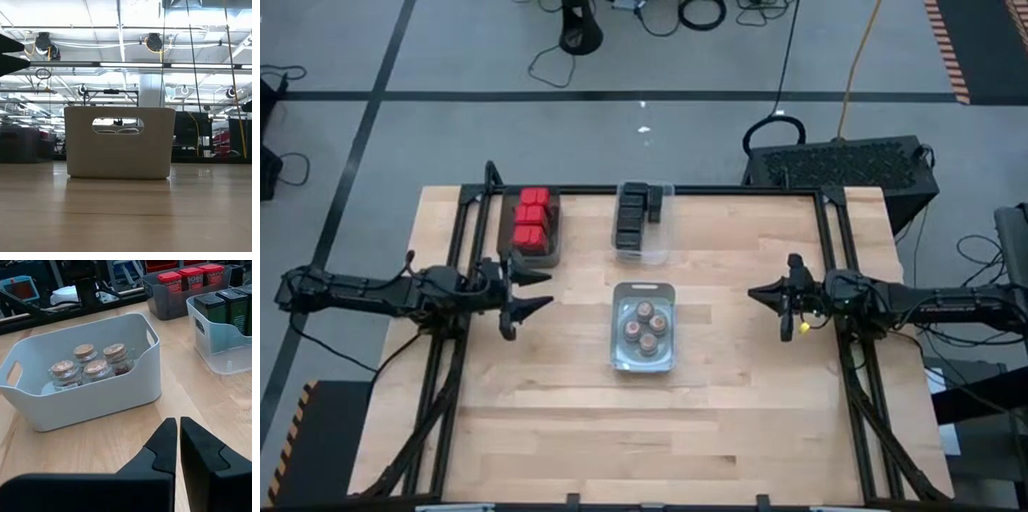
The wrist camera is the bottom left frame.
Hey, how wide's the gray bin near <91, 403> in centimetres? A rough figure will do. Number only. 18
Is the gray bin near <91, 403> nearer the camera than the dark tray near <168, 305>, or is it the reverse? gray bin
Distance between the gray bin near <91, 403> and the dark tray near <168, 305> please
Measure in centimetres. A rough figure will do. Number only. 33
